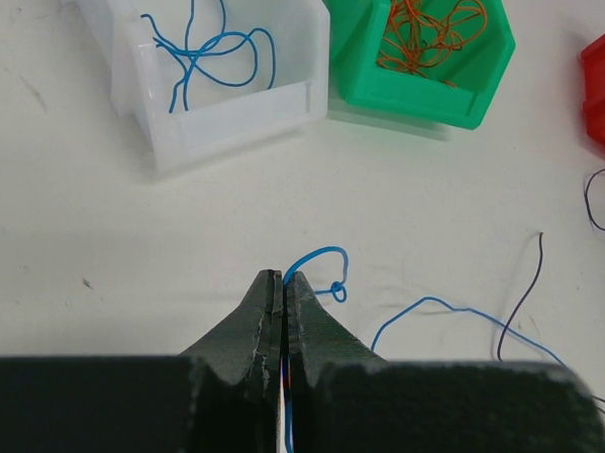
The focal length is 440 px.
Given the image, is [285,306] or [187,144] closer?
[285,306]

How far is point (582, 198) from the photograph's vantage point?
1.400 feet

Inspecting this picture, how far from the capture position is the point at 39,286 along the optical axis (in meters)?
0.22

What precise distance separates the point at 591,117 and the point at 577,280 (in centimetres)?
20.5

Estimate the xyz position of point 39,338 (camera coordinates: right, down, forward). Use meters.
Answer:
(-0.130, 0.055, 0.211)

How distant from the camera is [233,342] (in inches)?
3.32

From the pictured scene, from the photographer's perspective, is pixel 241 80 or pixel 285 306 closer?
pixel 285 306

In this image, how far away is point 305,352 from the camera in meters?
0.08

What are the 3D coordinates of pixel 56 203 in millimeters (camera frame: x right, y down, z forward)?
(-136, -13, 236)

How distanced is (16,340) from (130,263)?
0.07 m

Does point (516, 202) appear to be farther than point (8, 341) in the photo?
Yes

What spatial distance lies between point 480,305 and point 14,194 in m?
0.31

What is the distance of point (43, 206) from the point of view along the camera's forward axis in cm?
23.3

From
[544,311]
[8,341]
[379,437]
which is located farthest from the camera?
[544,311]

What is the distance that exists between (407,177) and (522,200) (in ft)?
0.40

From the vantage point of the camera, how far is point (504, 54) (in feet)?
1.08

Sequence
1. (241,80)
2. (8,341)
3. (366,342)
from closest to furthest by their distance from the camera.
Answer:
(8,341), (366,342), (241,80)

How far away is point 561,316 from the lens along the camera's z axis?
358mm

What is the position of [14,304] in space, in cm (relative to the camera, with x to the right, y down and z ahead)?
(-14.3, 3.9, 21.2)

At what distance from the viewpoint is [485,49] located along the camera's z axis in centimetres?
34.1

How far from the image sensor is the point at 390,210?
1.075 ft

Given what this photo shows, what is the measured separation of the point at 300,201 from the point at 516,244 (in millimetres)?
194

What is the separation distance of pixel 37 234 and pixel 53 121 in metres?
0.07
